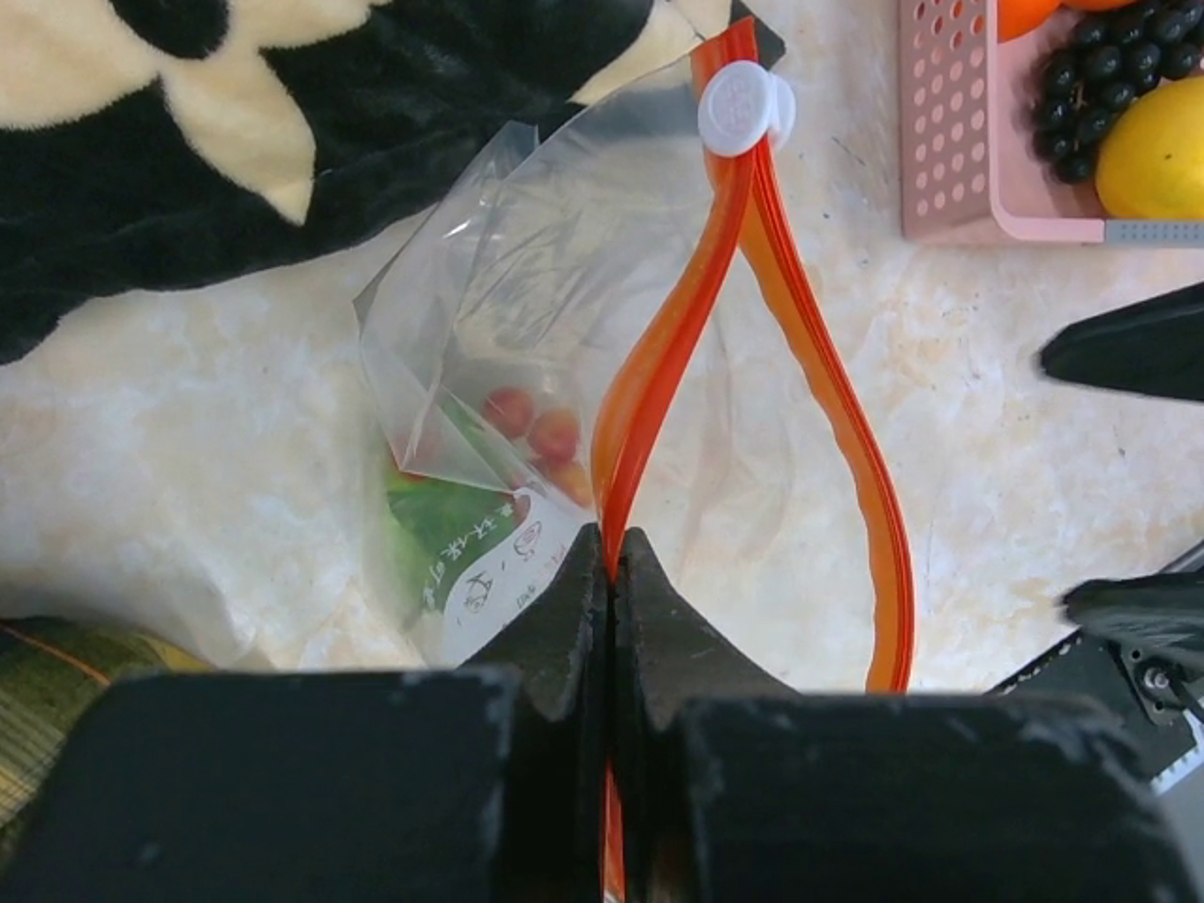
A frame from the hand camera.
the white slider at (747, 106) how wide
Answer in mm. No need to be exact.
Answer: 17
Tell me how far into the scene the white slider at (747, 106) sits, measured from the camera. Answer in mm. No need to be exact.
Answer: 125
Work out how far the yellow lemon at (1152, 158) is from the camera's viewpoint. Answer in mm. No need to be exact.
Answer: 390
